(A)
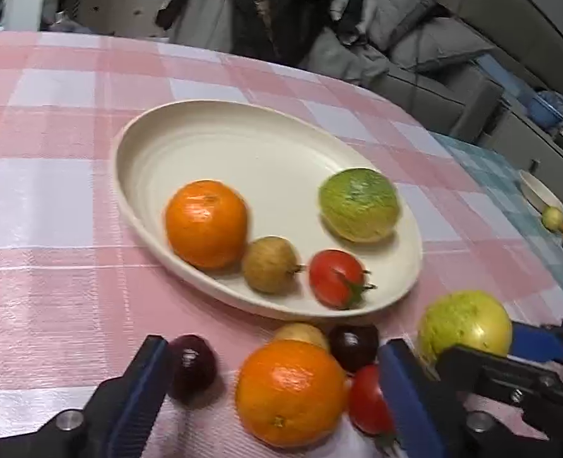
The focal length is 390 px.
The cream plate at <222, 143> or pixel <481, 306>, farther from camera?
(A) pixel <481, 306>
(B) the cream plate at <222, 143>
B
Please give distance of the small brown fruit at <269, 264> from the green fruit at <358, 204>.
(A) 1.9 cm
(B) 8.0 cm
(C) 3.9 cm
B
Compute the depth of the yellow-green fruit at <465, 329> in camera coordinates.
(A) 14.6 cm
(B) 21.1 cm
A
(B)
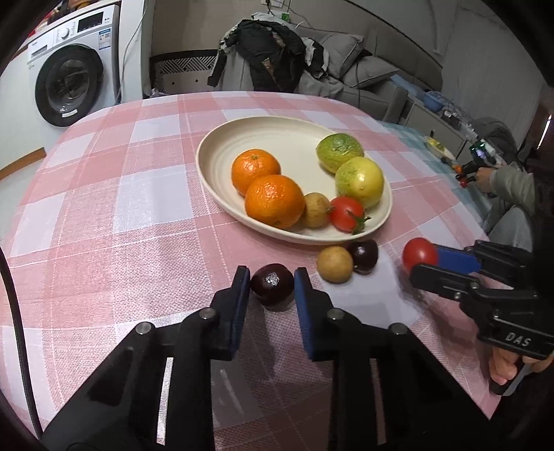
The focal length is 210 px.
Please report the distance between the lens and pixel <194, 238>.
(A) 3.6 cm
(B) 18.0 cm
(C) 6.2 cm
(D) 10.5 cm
B
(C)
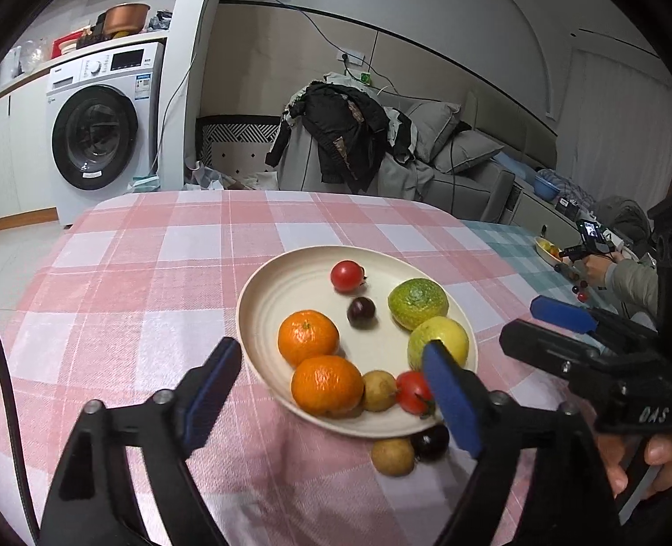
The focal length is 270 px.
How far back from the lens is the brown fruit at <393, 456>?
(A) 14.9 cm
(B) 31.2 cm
A
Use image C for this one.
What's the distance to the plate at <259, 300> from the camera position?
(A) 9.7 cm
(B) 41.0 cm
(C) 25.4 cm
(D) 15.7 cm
C
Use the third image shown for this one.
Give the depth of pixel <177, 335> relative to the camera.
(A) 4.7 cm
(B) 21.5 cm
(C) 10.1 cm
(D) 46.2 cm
B
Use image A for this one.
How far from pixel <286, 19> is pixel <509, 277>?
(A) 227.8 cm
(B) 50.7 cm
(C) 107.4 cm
C
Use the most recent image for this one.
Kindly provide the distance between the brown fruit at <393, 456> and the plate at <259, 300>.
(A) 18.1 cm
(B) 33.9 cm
A
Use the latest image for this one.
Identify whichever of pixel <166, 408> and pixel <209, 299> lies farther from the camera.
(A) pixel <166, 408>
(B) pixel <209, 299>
B
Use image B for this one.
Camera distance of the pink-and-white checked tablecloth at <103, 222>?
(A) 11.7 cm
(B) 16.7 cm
B
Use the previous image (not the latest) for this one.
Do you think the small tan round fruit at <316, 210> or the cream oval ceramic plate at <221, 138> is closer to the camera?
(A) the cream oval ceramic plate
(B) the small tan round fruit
B
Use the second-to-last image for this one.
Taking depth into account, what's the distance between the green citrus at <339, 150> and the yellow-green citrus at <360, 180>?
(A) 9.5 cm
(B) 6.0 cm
B
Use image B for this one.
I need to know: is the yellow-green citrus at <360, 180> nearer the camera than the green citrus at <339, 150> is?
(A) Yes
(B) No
A
